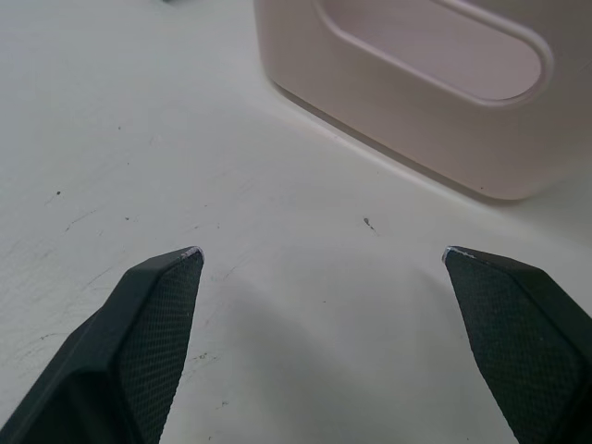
**Question:** Compute the depth of the spot at pixel (506,287) in camera coordinates.
[a] 30.1cm
[b] 7.4cm
[c] 14.9cm
**Answer:** b

**Question:** What's the distance from my viewpoint to the spot at pixel (393,392)?
[a] 11.1cm
[b] 5.5cm
**Answer:** a

**Question:** please estimate depth for the spot at pixel (504,414)
[a] 3.5cm
[b] 1.7cm
[c] 7.2cm
[d] 15.0cm
**Answer:** c

**Question:** What distance is the spot at pixel (152,259) from the camera at?
[a] 4.9cm
[b] 8.8cm
[c] 15.8cm
**Answer:** b

